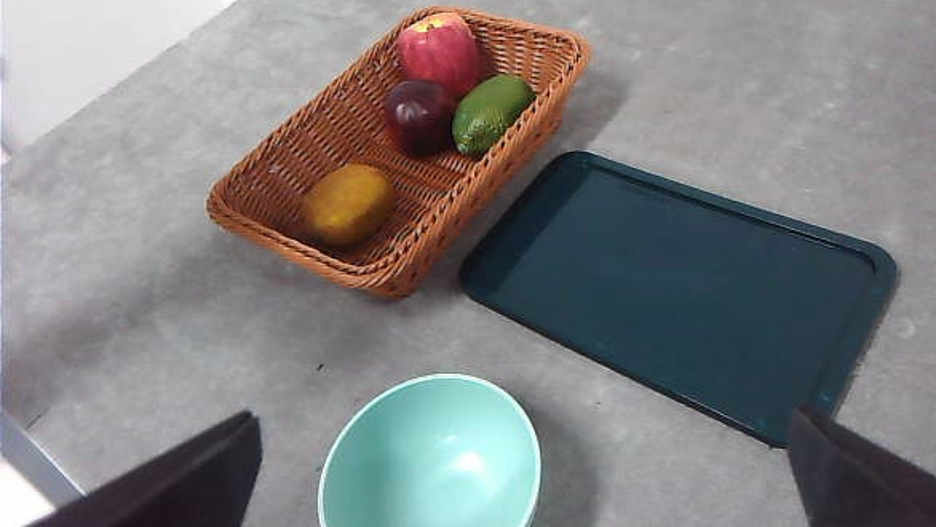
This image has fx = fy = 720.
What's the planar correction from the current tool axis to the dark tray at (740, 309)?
14.1 centimetres to the right / 12.8 centimetres down
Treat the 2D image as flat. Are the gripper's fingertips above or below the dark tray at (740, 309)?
below
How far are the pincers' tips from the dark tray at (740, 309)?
37.5 centimetres
